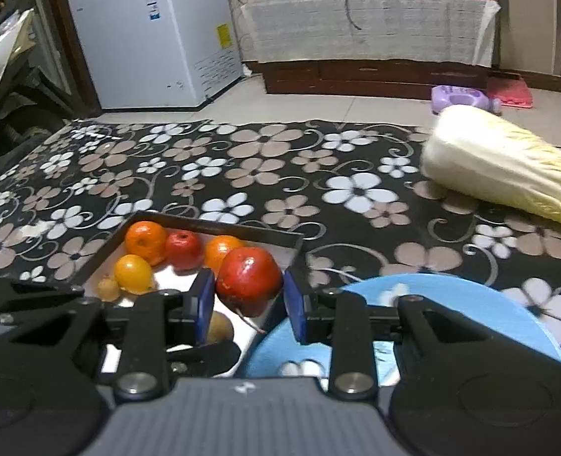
What depth does the camera see the point at (114, 69) at? Roughly is fine. ~190 centimeters.
What's the camera's distance to the point at (558, 94)? Roughly is fine. ~152 centimeters.
If I'm looking through this camera, how far away is the white freezer? Roughly is fine. If something is missing from the image, reply skip. ~167 centimeters.
Find a red apple and give the pixel. If something is missing from the image, reply skip. (249, 281)
What distance separates the blue plate @ (505, 318) from the camera? Roughly is fine. If something is missing from the image, reply skip. ~21 centimeters.
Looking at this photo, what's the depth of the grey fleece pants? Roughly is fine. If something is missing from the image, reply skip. skip
